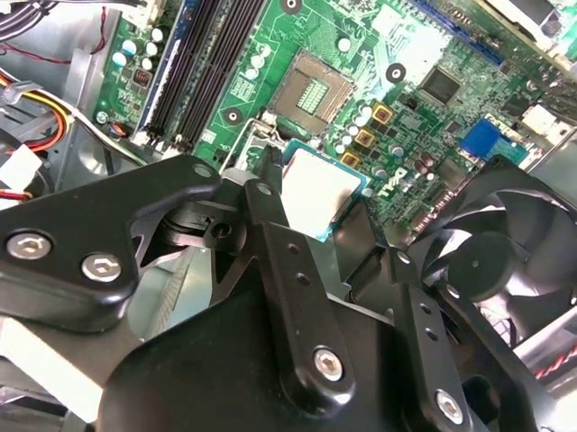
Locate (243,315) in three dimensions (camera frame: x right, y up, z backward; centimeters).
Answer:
(-0.9, -2.0, -7.2)

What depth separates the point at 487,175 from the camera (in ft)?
0.633

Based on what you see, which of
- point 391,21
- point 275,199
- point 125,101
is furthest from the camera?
point 125,101

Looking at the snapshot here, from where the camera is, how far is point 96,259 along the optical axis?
6.4cm

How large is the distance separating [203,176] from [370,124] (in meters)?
0.162

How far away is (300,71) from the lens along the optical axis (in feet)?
0.707

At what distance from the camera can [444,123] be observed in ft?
0.771

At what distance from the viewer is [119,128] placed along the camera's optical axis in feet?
0.729

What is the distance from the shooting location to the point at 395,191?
0.263m

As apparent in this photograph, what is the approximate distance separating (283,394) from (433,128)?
0.722ft

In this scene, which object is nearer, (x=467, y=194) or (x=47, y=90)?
(x=467, y=194)

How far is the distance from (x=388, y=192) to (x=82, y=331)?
0.232 meters

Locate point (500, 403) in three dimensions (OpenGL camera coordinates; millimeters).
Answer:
(54, -48, -89)

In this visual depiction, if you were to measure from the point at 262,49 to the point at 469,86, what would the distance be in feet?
0.428

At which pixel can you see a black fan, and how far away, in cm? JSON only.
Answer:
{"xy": [496, 262], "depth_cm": 16.5}

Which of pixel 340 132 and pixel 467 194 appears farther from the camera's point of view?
pixel 340 132

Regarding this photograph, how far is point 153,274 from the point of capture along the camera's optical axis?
0.310 meters

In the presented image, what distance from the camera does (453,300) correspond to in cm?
11.3

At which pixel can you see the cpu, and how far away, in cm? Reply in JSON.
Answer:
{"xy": [321, 191], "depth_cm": 15.0}

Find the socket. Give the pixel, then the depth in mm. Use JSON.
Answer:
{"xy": [312, 89], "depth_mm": 222}
